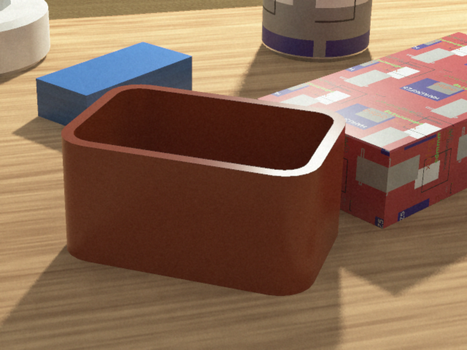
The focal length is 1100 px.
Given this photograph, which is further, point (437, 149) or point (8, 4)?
point (8, 4)

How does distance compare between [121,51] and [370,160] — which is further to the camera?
[121,51]

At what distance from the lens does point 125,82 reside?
624 millimetres

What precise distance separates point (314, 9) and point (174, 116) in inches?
8.59

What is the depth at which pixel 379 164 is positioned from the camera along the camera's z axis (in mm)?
505

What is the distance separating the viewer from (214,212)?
1.484 feet

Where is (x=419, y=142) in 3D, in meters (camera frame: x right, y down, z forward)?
(0.087, -0.015, 0.513)

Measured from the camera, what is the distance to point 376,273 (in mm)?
479

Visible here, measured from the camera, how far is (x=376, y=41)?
2.531 ft

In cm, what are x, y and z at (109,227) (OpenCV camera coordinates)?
(-5.3, 2.3, 47.2)

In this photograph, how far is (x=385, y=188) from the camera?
1.662 ft

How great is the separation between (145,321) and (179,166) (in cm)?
6.4

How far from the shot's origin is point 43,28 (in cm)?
71.0

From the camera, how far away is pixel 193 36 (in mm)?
774

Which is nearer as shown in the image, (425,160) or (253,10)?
(425,160)

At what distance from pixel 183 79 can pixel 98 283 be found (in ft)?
0.740

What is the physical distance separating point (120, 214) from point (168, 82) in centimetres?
20.1
